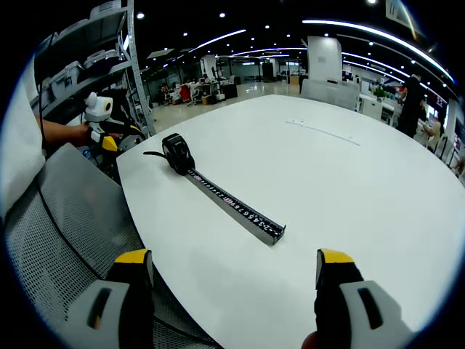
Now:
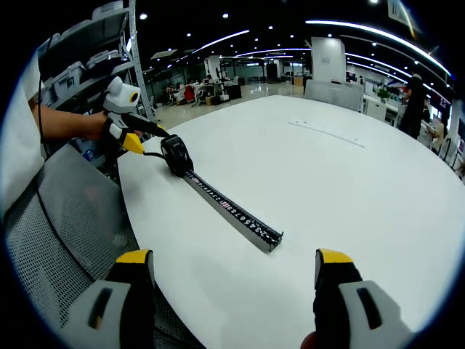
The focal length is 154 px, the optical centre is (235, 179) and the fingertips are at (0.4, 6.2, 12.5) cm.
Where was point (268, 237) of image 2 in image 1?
[271, 230]
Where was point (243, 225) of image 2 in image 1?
[247, 220]
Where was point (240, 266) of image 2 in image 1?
[241, 262]
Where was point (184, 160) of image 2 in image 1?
[186, 158]
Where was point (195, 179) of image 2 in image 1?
[197, 177]
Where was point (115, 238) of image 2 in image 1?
[117, 237]
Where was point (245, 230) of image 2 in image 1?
[249, 224]
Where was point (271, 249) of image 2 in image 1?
[274, 241]
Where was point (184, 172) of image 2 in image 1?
[186, 170]
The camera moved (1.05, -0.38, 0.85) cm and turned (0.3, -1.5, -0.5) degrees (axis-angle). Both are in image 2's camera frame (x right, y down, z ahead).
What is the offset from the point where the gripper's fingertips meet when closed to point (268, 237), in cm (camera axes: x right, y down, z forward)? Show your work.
Same point in image 1: (271, 230)
Lens distortion: small
Without the rotation = (271, 230) rotated by (-0.3, 1.5, 0.5) degrees = (275, 232)
Disparity in x = 275 − 268 = 7 px, too small to triangulate
Depth by eye ≈ 18.1 cm
Right of the camera ≈ 4.2 cm
Down from the camera ≈ 7.3 cm
Offset = (right, down, depth) − fingertips = (4.2, 7.3, 18.1) − (0.4, 6.2, 12.5) = (3.8, 1.1, 5.6) cm
Would closing now pinch that exact spot? no
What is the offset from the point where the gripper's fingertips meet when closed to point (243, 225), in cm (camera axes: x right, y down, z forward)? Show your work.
Same point in image 1: (247, 220)
Lens distortion: small
Without the rotation = (247, 220) rotated by (-0.3, 1.5, 0.5) degrees = (251, 221)
Disparity in x = 251 − 243 = 8 px, too small to triangulate
Depth by eye ≈ 20.8 cm
Right of the camera ≈ 1.1 cm
Down from the camera ≈ 6.4 cm
Offset = (right, down, depth) − fingertips = (1.1, 6.4, 20.8) − (0.4, 6.2, 12.5) = (0.7, 0.2, 8.3) cm
Would closing now pinch that exact spot? no
